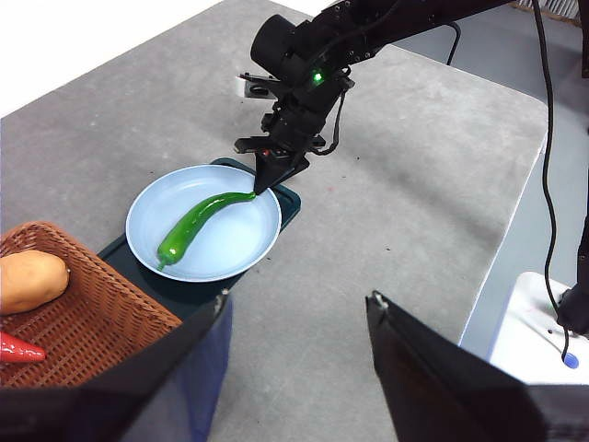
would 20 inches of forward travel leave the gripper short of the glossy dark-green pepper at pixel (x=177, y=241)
No
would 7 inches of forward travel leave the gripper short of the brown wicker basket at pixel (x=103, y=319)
Yes
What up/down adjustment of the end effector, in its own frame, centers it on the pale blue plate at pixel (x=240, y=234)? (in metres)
Down 0.145 metres
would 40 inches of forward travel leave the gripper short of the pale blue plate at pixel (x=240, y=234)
No
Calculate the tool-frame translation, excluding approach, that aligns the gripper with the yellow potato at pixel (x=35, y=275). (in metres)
Left 0.281 metres, down 0.138 metres
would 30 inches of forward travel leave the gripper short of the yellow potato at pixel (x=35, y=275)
No
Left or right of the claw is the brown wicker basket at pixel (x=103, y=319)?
Left
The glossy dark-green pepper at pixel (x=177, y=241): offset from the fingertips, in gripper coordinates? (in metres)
Left 0.157 metres, down 0.138 metres, forward 0.373 metres
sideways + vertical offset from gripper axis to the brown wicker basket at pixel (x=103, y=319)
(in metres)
Left 0.222 metres, down 0.197 metres
